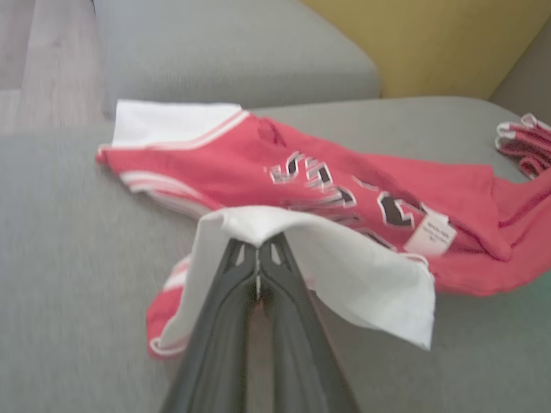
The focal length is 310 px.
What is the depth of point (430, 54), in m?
0.656
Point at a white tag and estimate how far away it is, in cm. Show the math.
Position in the image: (429, 242)
Edge pixels: (417, 229), (446, 250)
Apparent size = √((446 − 417)² + (250 − 229)²) = 36 px
Real size ≈ 2.7 cm
Distance = focal length × real size / apparent size = 310 × 2.7 / 36 = 23.2 cm
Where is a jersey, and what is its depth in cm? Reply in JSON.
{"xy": [212, 157], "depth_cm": 25.7}
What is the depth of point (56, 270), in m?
0.208
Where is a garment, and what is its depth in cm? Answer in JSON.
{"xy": [531, 142], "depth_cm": 38.3}
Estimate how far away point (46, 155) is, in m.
0.289
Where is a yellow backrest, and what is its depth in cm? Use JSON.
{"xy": [443, 14], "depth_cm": 60.8}
